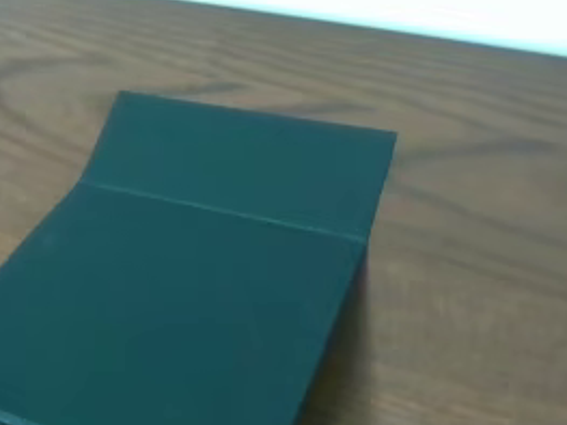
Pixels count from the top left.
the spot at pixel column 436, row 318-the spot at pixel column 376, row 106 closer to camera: the spot at pixel column 436, row 318
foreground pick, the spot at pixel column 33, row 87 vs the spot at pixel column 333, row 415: the spot at pixel column 333, row 415
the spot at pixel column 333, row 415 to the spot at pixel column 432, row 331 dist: 2.8 inches
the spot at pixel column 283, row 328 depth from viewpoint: 14.5 inches
